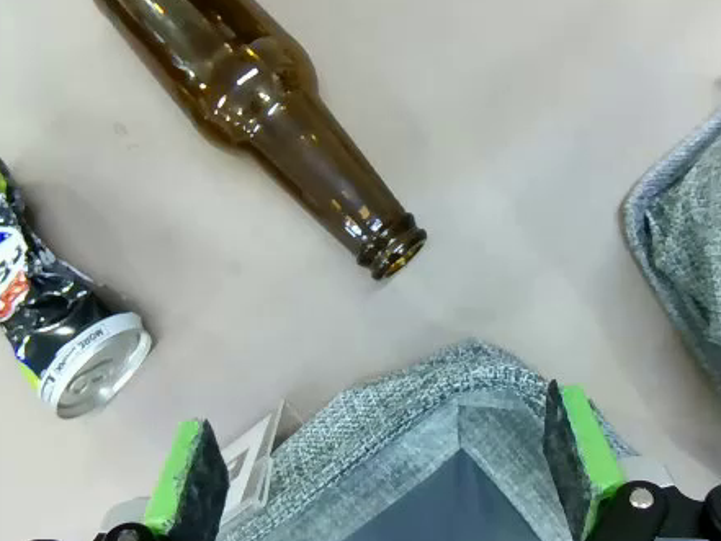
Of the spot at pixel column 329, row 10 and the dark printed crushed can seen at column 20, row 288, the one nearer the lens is the dark printed crushed can seen at column 20, row 288.
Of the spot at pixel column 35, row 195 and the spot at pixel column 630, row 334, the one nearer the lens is the spot at pixel column 630, row 334.
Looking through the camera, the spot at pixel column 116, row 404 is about 261 mm away.
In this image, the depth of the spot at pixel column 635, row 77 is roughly 238 mm.
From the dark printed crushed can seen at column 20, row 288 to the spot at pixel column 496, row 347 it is 201 mm.
